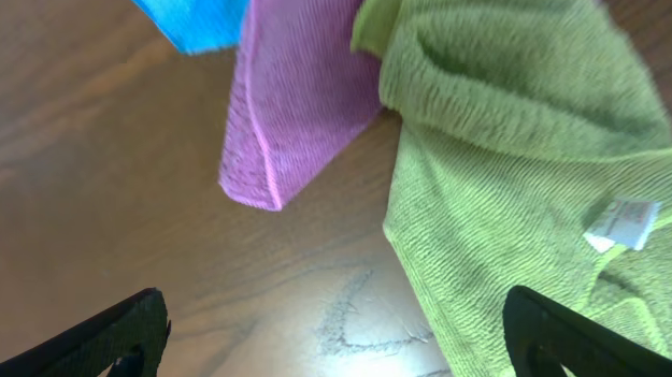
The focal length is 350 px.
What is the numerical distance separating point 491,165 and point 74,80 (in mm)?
285

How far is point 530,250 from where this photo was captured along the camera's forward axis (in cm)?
16.7

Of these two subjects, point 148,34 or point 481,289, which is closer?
point 481,289

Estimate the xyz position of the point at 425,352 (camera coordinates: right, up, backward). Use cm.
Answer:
(5.1, -9.5, -20.2)

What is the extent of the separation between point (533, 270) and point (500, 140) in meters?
0.071

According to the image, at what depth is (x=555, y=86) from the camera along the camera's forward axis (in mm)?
146

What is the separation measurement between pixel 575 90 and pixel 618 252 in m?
0.083

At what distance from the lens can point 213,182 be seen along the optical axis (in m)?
0.227

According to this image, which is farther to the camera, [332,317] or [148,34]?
[148,34]

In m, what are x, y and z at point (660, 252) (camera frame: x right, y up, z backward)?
(0.156, -0.031, -0.169)

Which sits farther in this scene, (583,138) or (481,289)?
(481,289)

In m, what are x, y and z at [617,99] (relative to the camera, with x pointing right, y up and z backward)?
(0.124, 0.039, -0.154)

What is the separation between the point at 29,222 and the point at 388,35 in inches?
11.68

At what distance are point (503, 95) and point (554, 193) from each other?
6.2 centimetres

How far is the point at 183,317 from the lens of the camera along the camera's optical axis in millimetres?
236

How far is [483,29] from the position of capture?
133 mm

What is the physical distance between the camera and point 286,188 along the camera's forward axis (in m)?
0.195

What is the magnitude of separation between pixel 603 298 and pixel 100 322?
207mm

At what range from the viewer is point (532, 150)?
140 mm

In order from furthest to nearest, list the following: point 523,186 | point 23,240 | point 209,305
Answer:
point 23,240, point 209,305, point 523,186

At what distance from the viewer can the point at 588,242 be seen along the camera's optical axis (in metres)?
0.167

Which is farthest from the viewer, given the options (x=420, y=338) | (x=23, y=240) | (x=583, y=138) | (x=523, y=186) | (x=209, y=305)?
(x=23, y=240)

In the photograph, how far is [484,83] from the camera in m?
0.141
